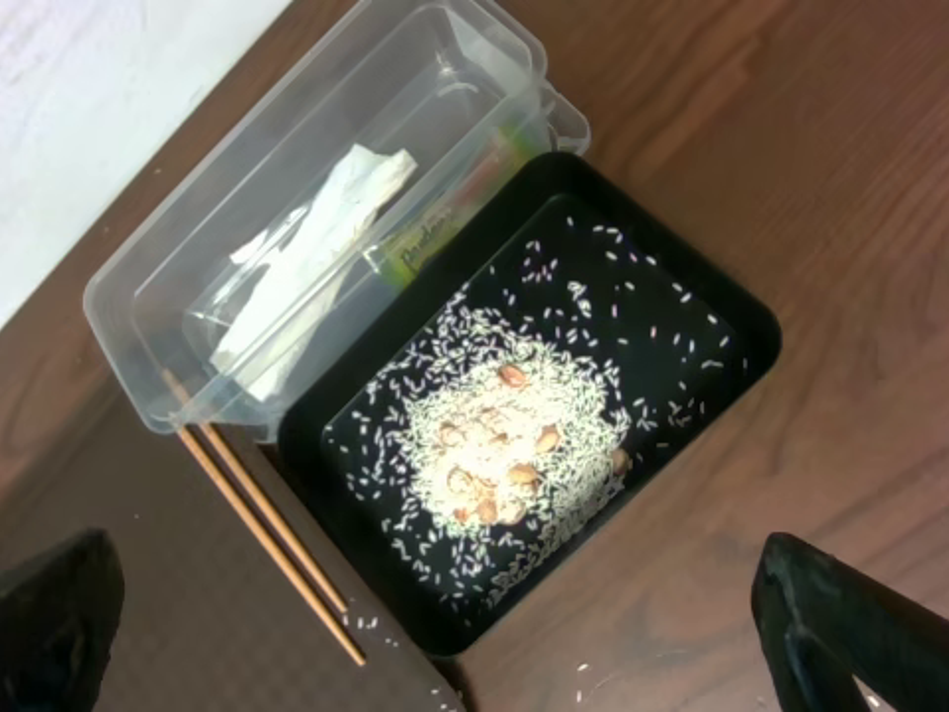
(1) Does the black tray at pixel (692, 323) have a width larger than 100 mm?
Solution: Yes
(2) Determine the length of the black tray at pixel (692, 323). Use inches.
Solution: About 11 in
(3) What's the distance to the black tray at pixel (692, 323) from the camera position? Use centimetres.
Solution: About 38 cm
